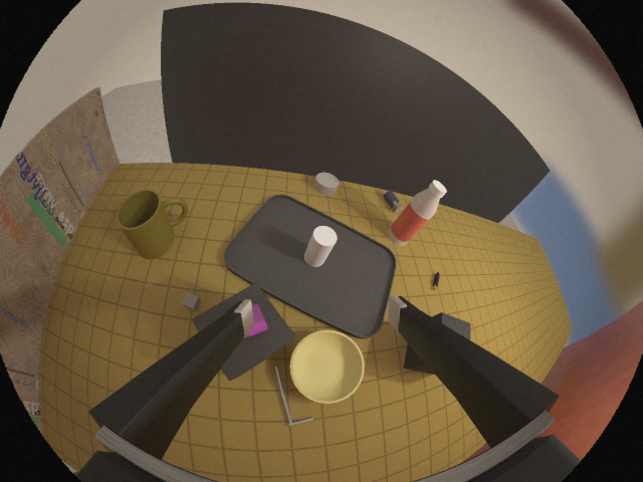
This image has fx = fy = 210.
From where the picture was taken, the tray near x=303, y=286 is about 12.0 inches away.
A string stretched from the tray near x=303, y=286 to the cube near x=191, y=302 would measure 6.3 inches.
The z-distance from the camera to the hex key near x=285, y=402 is 8.1 inches.
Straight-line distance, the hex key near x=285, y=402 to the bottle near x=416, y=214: 13.9 inches.
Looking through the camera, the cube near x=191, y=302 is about 9.0 inches away.
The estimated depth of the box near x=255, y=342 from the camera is 6.7 inches.
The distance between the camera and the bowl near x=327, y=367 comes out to 9.7 inches.
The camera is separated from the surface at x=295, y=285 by 11.9 inches.
